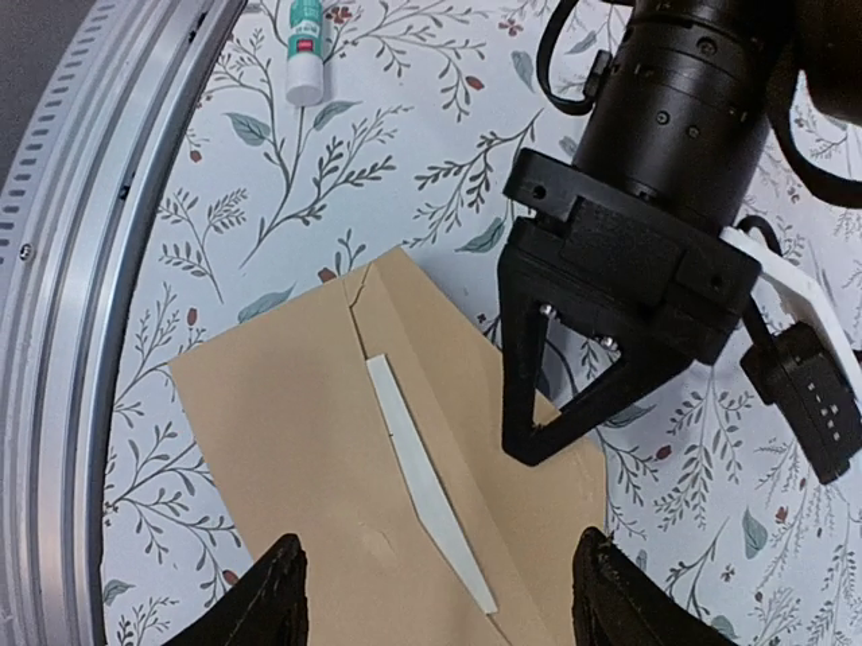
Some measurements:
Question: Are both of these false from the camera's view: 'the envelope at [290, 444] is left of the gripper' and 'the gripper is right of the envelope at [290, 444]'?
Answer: no

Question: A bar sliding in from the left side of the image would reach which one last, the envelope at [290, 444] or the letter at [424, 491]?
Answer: the letter

